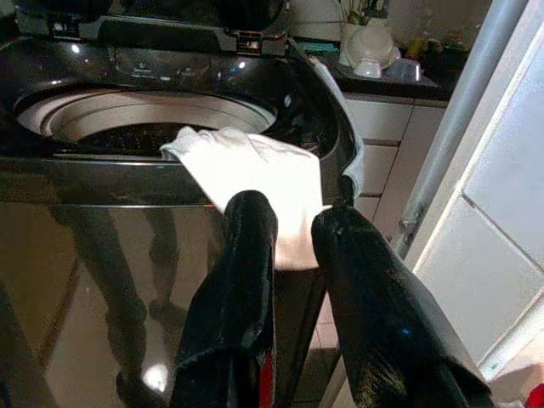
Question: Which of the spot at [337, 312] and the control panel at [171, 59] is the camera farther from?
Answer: The control panel at [171, 59].

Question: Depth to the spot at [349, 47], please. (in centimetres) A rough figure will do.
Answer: 97 centimetres.

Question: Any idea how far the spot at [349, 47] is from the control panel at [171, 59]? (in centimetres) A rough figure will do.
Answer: 54 centimetres.

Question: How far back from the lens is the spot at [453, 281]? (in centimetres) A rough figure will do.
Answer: 32 centimetres.

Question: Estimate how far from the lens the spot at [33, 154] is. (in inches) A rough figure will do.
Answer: 13 inches.

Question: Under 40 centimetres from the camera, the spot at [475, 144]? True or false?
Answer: True.

